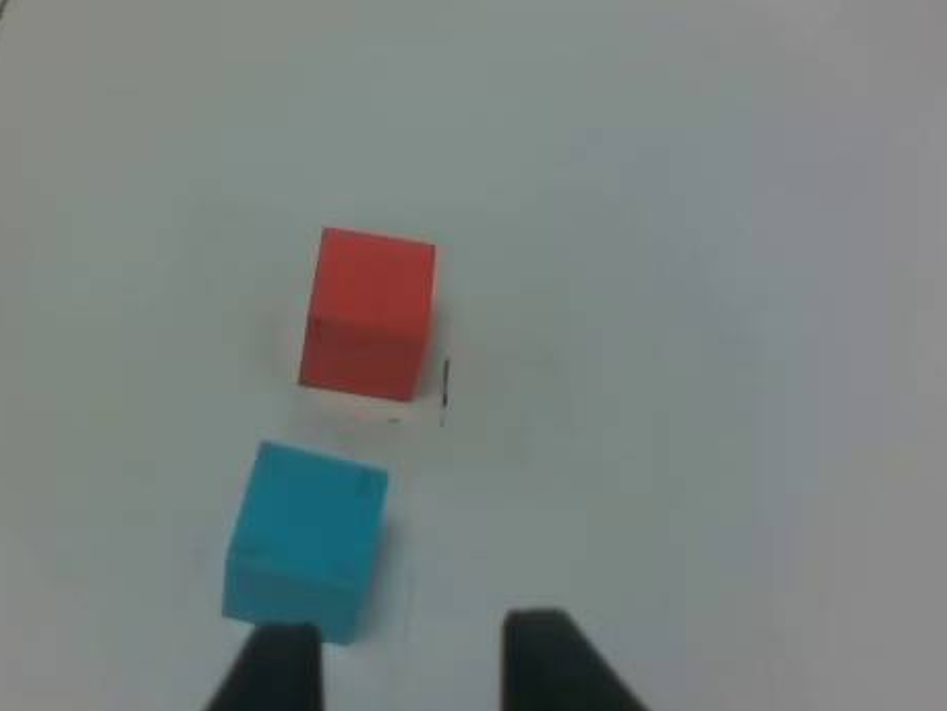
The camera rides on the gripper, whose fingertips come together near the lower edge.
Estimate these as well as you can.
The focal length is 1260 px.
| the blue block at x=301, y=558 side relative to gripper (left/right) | left |
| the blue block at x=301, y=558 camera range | 35 cm |
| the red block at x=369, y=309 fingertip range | 29 cm |
